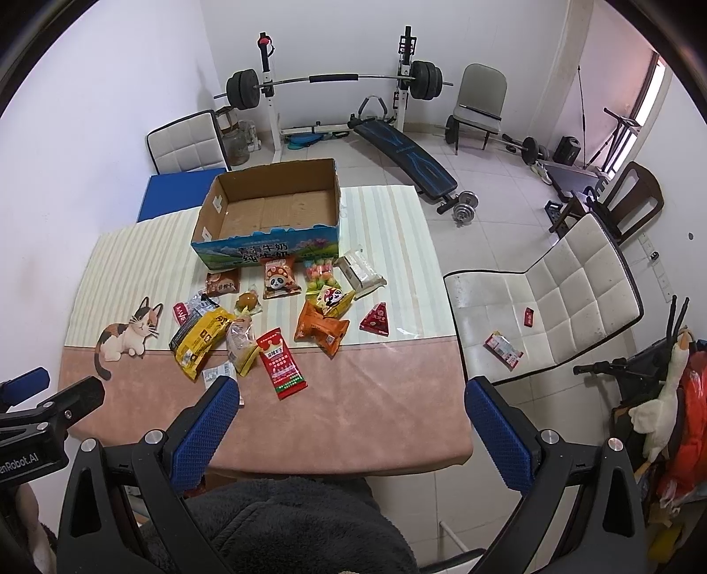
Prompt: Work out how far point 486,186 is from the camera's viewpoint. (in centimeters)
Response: It's roughly 181.2cm from the lens.

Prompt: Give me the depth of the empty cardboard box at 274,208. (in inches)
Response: The camera is 27.6in from the empty cardboard box at 274,208.

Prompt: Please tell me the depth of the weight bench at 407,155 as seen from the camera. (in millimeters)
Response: Maybe 1694mm.

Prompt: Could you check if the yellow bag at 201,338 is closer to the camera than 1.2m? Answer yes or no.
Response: Yes.

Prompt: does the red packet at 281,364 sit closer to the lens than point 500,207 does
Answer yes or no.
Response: Yes.

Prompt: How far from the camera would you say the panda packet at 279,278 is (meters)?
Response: Close to 0.573m.

